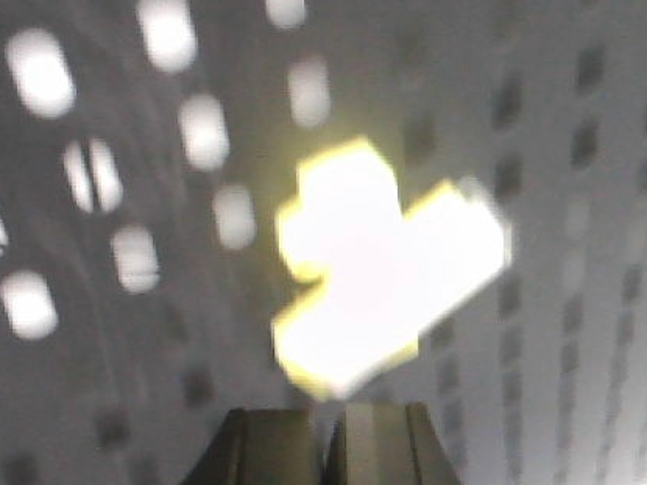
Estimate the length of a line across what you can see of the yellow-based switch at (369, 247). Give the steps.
True size ≈ 4.2 cm
Endpoints: (273, 335), (436, 186)
Apparent size = √((436 − 273)² + (335 − 186)²) = 221 px
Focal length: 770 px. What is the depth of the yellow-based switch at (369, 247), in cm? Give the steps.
Depth = focal length × true size ÷ apparent size = 770 × 4.2 ÷ 221 = 14.6 cm
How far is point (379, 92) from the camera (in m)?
0.127
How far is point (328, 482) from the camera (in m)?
0.101
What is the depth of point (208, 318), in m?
0.140
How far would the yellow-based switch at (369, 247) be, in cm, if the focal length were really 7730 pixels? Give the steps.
Depth = focal length × true size ÷ apparent size = 7730 × 4.2 ÷ 221 = 146.9 cm
